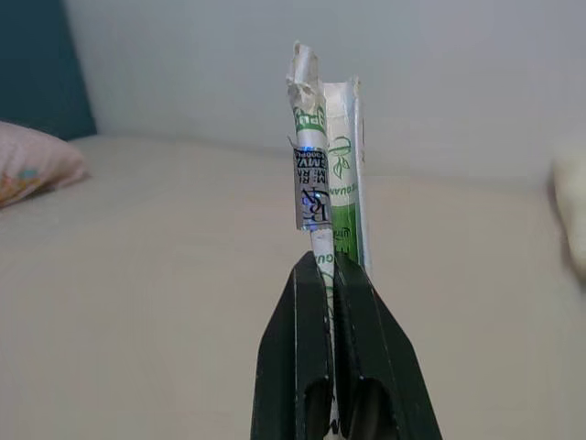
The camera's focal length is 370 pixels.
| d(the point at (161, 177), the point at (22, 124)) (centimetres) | 43 |
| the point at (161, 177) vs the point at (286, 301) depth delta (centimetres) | 81 |
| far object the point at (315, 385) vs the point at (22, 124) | point at (22, 124) |
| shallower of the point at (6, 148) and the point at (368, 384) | point at (368, 384) |
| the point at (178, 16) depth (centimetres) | 89 |
